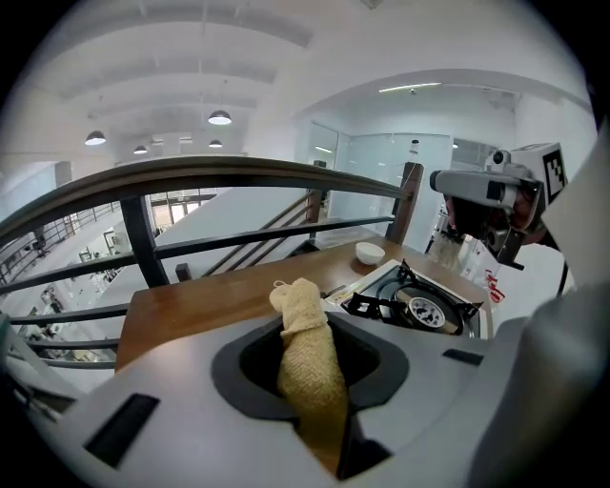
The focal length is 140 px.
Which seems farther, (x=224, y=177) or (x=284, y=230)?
(x=284, y=230)

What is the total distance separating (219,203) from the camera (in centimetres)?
158.4

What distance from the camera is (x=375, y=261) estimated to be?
0.429m

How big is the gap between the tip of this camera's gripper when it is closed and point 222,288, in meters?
0.279

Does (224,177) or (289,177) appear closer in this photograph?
(224,177)

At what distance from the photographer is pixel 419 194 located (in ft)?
7.607

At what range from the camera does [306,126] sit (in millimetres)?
2605

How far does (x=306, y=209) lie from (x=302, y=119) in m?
1.993

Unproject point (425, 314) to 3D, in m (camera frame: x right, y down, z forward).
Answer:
(0.199, 0.117, 0.181)

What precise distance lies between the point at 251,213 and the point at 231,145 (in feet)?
16.029

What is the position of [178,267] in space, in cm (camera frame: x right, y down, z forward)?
(-157.6, 30.5, 144.9)

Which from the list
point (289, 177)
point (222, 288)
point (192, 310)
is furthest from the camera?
point (289, 177)

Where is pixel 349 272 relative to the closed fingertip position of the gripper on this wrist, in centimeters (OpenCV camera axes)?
(12.3, 3.2, 29.7)

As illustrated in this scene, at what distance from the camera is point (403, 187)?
42.10 inches

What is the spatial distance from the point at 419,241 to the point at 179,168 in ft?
11.345

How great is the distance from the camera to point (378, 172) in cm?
294.9

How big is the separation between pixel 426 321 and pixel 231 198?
1959 millimetres

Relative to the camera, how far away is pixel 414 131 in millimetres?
2013

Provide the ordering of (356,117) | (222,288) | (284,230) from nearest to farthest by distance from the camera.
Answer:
(222,288)
(284,230)
(356,117)

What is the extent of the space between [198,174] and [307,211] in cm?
204.7

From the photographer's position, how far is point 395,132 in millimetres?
2328

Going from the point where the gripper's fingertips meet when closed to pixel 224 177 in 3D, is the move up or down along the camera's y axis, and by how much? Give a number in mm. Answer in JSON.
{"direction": "up", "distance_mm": 220}

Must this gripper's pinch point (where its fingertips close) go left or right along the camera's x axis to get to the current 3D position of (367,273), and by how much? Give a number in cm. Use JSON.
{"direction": "right", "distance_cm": 18.1}

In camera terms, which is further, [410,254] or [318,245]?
[318,245]

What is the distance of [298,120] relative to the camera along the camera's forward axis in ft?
8.046

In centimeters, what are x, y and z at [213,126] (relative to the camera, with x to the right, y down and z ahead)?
(-331.0, -423.3, 380.8)

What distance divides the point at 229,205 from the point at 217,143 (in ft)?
15.443
